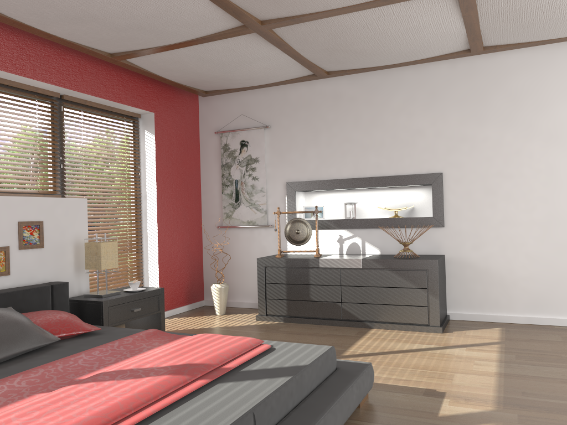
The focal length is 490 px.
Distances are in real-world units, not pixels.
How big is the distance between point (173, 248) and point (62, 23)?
255 centimetres

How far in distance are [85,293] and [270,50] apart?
2492 mm

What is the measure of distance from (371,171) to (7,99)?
10.6ft

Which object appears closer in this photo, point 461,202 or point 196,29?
point 196,29

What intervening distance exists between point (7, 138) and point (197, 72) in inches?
64.8

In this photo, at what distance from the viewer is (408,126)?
4.73 metres

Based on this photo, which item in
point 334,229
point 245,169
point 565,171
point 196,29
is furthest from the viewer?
point 245,169

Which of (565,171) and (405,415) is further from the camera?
(565,171)

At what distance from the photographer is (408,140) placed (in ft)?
15.5

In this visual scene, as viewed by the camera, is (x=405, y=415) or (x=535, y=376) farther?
(x=535, y=376)

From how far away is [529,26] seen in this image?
141 inches

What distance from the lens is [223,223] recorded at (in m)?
5.58

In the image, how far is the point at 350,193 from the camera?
523 centimetres

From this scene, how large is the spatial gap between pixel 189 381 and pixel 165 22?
2399 mm

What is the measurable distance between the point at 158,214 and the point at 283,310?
1.61m

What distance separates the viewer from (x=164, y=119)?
515 centimetres

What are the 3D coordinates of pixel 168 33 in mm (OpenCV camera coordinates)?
(-826, -1287, 3529)

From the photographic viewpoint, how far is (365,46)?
3.85 m

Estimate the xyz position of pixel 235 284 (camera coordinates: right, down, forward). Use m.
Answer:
(-0.54, 0.81, 5.54)

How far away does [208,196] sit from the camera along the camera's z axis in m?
5.68

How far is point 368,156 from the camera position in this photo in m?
4.89

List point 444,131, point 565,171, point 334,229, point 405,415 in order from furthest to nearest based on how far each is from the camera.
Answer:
point 334,229, point 444,131, point 565,171, point 405,415

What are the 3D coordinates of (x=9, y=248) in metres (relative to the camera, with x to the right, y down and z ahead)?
(-1.89, 0.25, 3.39)
